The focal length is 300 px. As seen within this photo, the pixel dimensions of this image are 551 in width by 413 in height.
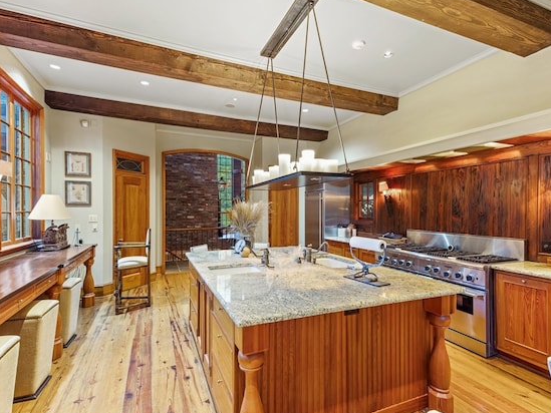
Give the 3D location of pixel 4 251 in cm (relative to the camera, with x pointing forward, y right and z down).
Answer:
(316, -271, 45)

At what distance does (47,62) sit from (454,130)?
15.6ft

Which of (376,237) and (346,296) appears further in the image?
(376,237)

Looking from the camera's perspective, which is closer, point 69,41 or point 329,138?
point 69,41

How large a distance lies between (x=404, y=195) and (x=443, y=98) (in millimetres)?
1488

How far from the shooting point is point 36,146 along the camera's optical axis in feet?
14.1

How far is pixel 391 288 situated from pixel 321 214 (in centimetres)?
414

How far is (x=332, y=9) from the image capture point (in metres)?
2.49

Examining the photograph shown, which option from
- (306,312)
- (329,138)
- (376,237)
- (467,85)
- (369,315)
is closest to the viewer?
(306,312)

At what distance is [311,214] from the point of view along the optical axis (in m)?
6.35

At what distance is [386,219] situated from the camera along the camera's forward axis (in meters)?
4.89

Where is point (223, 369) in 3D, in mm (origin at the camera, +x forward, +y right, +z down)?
(1896, -321, 1015)

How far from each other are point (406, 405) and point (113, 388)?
2228 mm

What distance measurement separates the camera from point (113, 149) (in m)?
5.24

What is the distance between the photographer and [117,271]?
4218 mm

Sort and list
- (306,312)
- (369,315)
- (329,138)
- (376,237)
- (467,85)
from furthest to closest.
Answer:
(329,138) → (376,237) → (467,85) → (369,315) → (306,312)

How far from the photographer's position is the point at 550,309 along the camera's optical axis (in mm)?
2369

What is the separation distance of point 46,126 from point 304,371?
4932 mm

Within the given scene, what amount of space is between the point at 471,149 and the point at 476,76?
77 cm

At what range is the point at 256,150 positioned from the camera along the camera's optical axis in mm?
6942

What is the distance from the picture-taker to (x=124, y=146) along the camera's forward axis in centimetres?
544

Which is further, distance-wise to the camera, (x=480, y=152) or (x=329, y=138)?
(x=329, y=138)

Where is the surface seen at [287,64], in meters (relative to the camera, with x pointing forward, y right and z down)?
(3.49, 0.14, -1.62)
